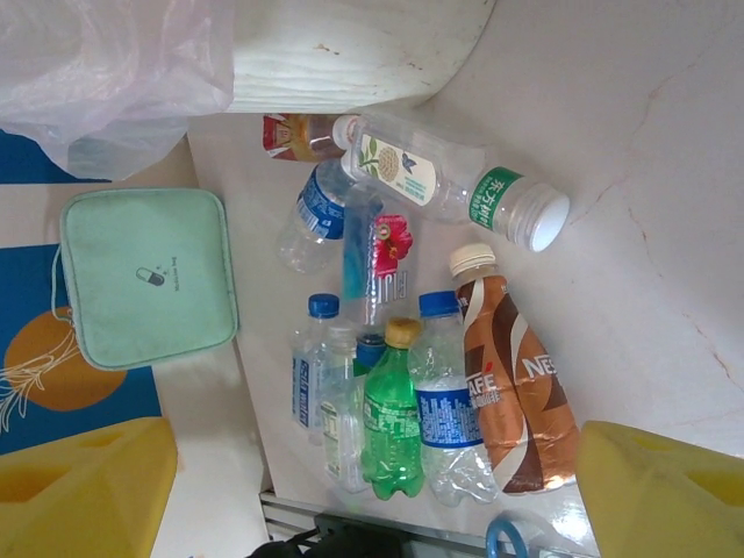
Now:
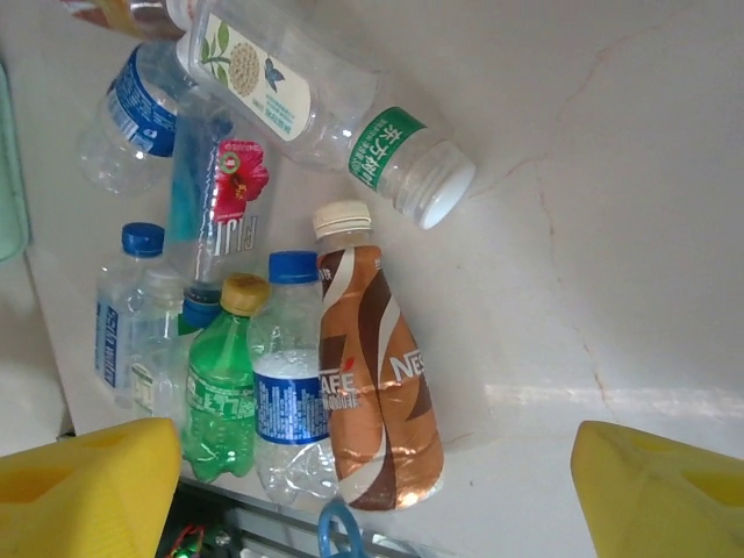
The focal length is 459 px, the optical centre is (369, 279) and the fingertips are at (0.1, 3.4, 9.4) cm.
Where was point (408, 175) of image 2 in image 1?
[512, 212]
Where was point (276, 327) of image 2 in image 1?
[429, 349]
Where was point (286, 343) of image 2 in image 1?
[438, 363]
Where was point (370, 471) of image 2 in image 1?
[516, 455]
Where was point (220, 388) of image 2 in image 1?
[390, 409]
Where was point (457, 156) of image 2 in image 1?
[551, 192]
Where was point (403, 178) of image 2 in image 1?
[510, 215]
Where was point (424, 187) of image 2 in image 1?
[527, 218]
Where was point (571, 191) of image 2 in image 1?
[653, 201]
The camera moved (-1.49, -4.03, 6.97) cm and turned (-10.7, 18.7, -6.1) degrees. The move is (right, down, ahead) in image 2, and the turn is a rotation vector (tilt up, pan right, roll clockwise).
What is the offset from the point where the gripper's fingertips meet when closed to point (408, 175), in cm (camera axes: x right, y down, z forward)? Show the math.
In image 1: (512, 212)
Lens distortion: small
With the camera's turn undone = (512, 212) rotated by (10.7, -18.7, 6.1) degrees = (371, 134)
Disparity in y = 134 - 175 = -41 px
Pixels from centre = 134 - 279 = -145 px
Depth = (focal length · move down - pixels from centre · move ahead) / disparity = (459 · (-4.03) - (-145) · 6.97) / (-41) = (-1849.77 - (-1010.65)) / (-41) = -839.12 / (-41) = 20.5 cm
Right of the camera = (x - centre x) · depth / focal length = (408 - 369) · 20.5 / 459 = 1.7 cm
Down from the camera = (y - centre y) · depth / focal length = (175 - 279) · 20.5 / 459 = -4.6 cm
From the fingertips = (right, down, depth) - fingertips = (1.7, -4.6, 20.5) - (0.1, 3.4, 9.4) = (1.6, -8.0, 11.1) cm
Between the fingers? no
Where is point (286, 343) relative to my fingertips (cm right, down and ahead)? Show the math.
In image 1: (438, 363)
Lens distortion: small
With the camera's turn undone = (438, 363) rotated by (10.7, -18.7, 6.1) degrees = (282, 275)
Disparity in y = 275 - 343 = -68 px
Pixels from centre = 275 - 279 = -4 px
Depth = (focal length · move down - pixels from centre · move ahead) / disparity = (459 · (-4.03) - (-4) · 6.97) / (-68) = (-1849.77 - (-27.88)) / (-68) = -1821.89 / (-68) = 26.8 cm
Right of the camera = (x - centre x) · depth / focal length = (286 - 369) · 26.8 / 459 = -4.8 cm
Down from the camera = (y - centre y) · depth / focal length = (343 - 279) · 26.8 / 459 = 3.7 cm
From the fingertips = (right, down, depth) - fingertips = (-4.8, 3.7, 26.8) - (0.1, 3.4, 9.4) = (-4.9, 0.3, 17.4) cm
Between the fingers? no
